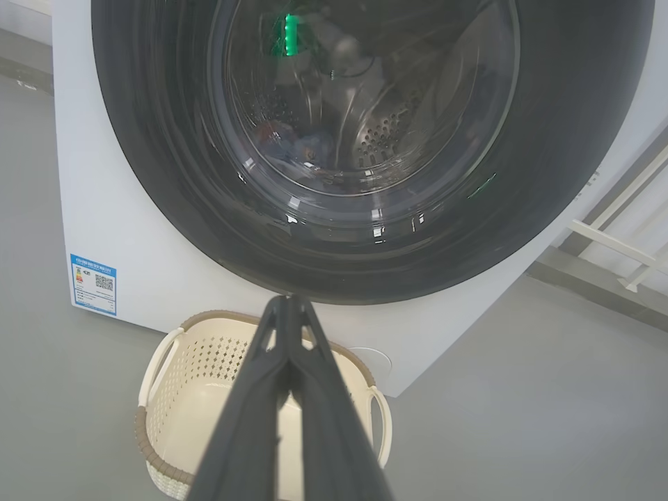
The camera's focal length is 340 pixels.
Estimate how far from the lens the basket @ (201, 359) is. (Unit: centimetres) 51.3 centimetres
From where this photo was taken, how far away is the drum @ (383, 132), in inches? 14.8 inches
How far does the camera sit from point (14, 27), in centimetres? 103.8 centimetres
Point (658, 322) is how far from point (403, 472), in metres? 1.567 metres
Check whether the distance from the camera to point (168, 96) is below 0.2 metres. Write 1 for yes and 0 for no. 0
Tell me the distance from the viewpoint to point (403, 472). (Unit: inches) 22.2 inches
